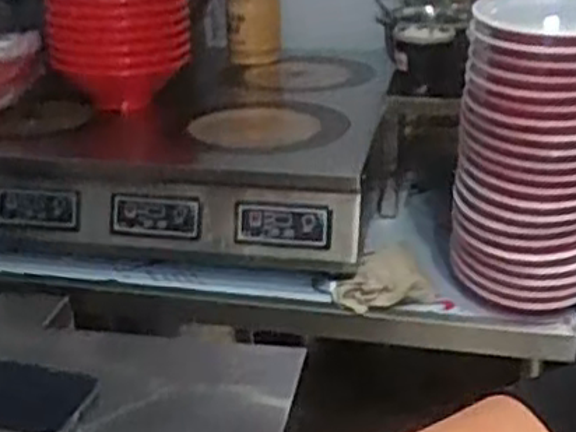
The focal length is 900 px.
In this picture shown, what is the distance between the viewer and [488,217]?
3.765 feet

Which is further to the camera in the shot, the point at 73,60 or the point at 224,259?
the point at 73,60

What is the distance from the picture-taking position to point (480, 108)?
43.16 inches

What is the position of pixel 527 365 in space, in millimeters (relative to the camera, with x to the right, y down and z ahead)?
(308, 192, 1154)

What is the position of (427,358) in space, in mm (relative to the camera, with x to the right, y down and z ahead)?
(180, 185, 1163)

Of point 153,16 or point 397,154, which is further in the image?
point 397,154

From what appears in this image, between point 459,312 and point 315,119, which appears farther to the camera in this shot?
point 315,119

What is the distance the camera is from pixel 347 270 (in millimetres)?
1204

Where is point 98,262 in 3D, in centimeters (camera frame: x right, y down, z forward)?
(-26.6, 6.5, 126.0)

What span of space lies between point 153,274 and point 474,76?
515 millimetres

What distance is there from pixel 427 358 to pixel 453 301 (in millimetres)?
82

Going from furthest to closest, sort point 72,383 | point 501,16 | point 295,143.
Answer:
point 295,143 → point 501,16 → point 72,383

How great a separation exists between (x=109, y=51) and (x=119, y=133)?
0.19 metres

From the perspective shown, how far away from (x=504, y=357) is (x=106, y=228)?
22.13 inches

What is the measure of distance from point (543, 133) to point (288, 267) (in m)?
0.38

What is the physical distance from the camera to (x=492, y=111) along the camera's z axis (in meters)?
1.09

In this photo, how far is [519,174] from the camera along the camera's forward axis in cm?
110.4

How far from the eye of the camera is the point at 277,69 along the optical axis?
1722 millimetres

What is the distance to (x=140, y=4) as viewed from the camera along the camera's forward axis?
1316 millimetres

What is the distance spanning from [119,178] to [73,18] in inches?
11.78

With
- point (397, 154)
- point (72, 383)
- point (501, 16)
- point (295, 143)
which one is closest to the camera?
point (72, 383)

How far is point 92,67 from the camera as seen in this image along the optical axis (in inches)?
54.37

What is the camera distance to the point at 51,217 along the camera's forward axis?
125.4 cm
